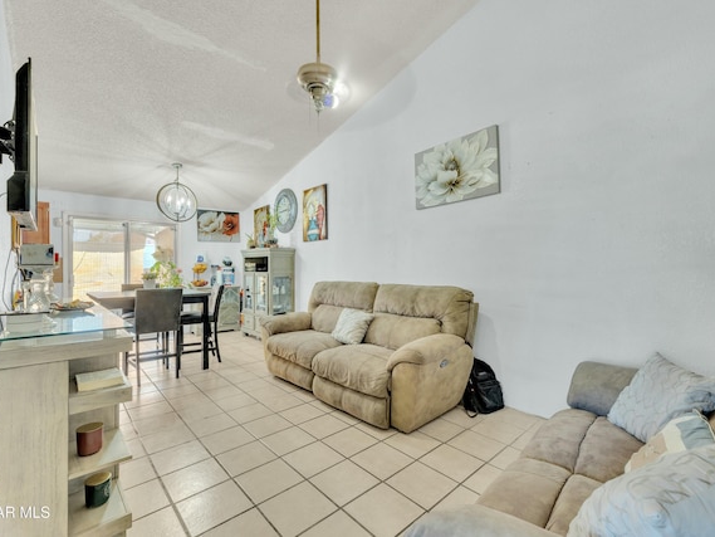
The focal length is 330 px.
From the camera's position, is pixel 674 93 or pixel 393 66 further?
pixel 393 66

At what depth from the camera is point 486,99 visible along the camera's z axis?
9.02 ft

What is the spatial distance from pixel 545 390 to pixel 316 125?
3708 mm

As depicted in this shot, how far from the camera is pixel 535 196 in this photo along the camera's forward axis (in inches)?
97.1

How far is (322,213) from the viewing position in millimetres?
4492

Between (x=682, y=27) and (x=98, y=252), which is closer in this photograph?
(x=682, y=27)

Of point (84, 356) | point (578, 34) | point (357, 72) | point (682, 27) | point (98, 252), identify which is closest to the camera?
point (84, 356)

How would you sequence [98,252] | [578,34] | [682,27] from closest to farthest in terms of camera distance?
[682,27] → [578,34] → [98,252]

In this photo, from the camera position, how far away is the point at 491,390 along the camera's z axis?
8.65 feet

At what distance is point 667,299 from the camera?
6.27 ft

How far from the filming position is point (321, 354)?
2818mm

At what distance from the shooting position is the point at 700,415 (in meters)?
1.19

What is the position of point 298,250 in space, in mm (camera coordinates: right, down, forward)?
(-895, -270, 5017)

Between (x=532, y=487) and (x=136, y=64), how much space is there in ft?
12.9

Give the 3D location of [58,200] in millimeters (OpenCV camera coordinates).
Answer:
(-4483, -1020, 5021)

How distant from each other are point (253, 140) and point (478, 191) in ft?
9.53

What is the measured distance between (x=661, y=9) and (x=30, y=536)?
3.88 metres

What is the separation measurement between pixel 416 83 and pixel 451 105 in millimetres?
541

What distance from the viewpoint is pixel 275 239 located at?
212 inches

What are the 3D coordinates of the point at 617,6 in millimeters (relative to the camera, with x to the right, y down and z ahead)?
(1670, -1677, 2067)

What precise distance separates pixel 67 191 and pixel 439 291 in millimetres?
5714

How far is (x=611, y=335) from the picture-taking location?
83.5 inches
